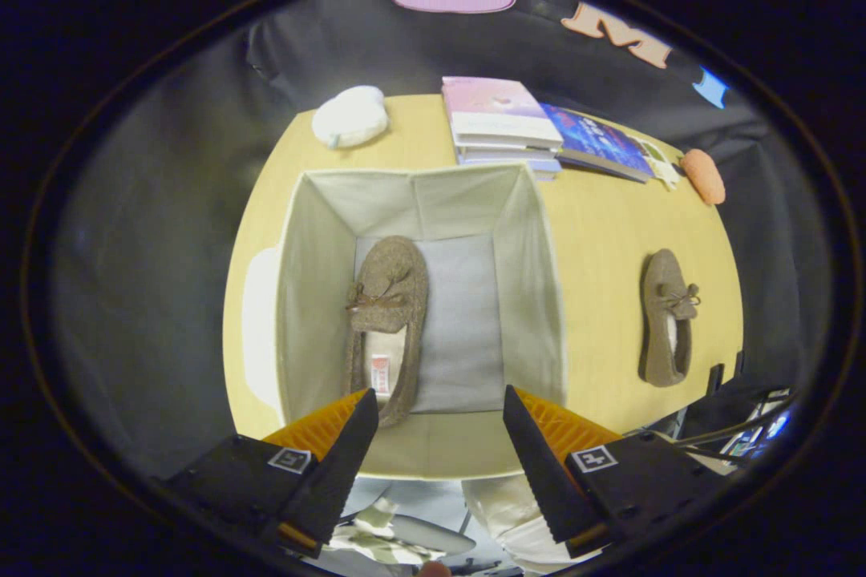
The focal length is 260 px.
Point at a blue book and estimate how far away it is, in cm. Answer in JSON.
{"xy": [597, 147], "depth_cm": 33.5}
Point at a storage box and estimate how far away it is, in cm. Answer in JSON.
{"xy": [465, 209], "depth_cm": 25.0}
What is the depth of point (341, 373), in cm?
24.9
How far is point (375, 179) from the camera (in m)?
0.18
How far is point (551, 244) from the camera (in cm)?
16.7
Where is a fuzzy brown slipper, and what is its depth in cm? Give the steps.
Pixel: (387, 299)
Opposite edges: (350, 327), (420, 335)
Size in pixels = sqrt((420 - 350)^2 + (335 - 327)^2) = 70 px
Physical size: about 7.5 cm
Distance = focal length * physical size / size in pixels = 260 * 7.5 / 70 = 27.9 cm
